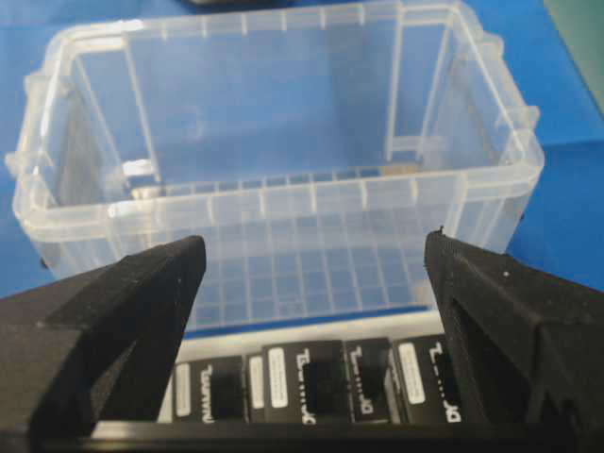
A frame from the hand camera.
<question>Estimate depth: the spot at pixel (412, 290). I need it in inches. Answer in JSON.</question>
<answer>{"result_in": 18.5}</answer>
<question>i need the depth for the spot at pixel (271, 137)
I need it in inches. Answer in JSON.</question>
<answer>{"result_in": 21.4}</answer>
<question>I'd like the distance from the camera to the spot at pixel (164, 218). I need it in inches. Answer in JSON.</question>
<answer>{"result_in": 13.8}</answer>
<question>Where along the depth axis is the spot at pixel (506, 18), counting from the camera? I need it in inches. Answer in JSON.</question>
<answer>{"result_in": 27.8}</answer>
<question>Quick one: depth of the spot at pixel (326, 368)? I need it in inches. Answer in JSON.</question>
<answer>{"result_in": 13.4}</answer>
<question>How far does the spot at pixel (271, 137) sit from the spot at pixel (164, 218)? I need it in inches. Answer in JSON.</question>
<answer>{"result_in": 8.5}</answer>
